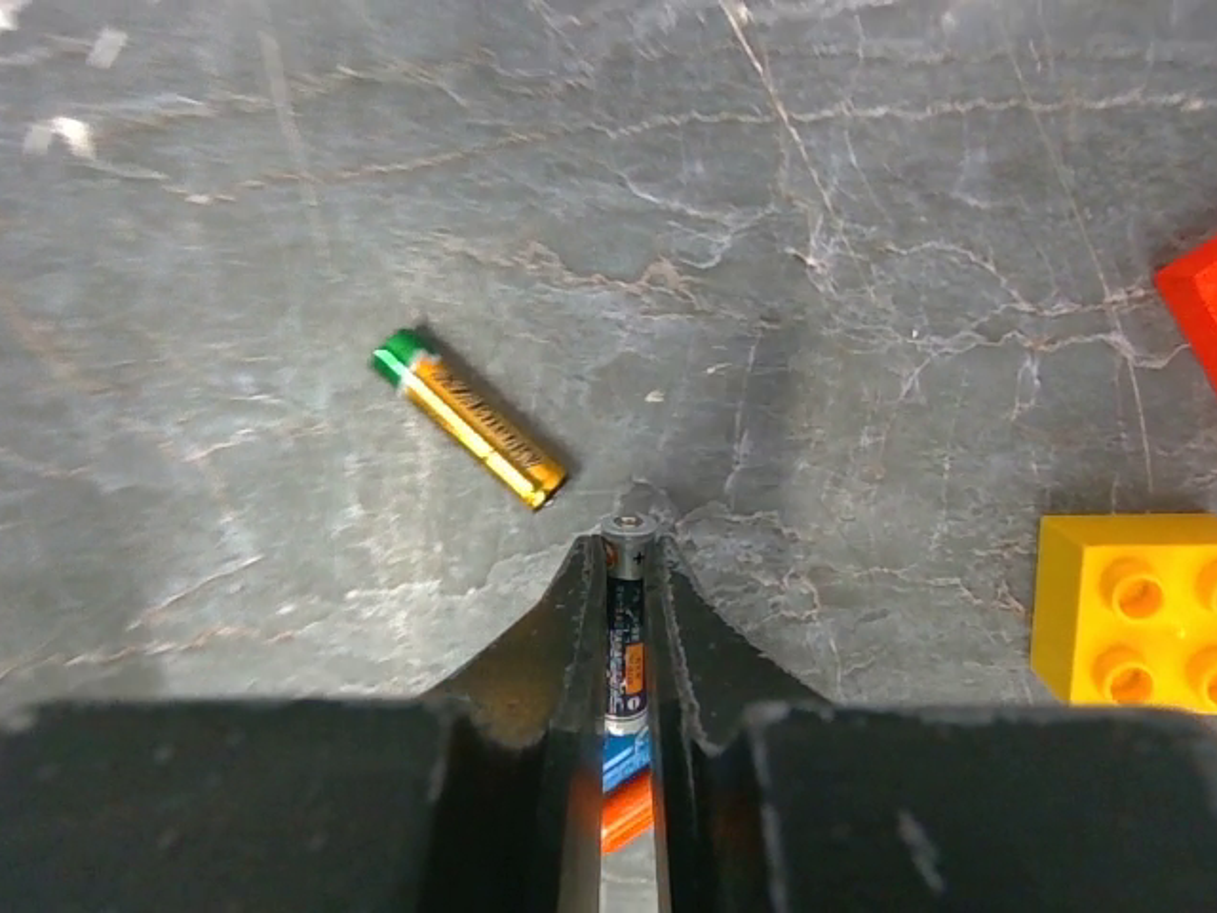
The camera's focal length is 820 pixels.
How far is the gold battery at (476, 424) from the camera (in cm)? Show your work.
Physical size: about 4.2 cm
Endpoints: (386, 342), (552, 494)
Size in pixels = sqrt((552 - 386)^2 + (494 - 342)^2) = 225 px
Distance from the camera = focal length * physical size / size in pixels = 820 * 4.2 / 225 = 15.3 cm
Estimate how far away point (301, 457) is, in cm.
16.7
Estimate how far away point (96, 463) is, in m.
0.170
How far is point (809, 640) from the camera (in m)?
0.166
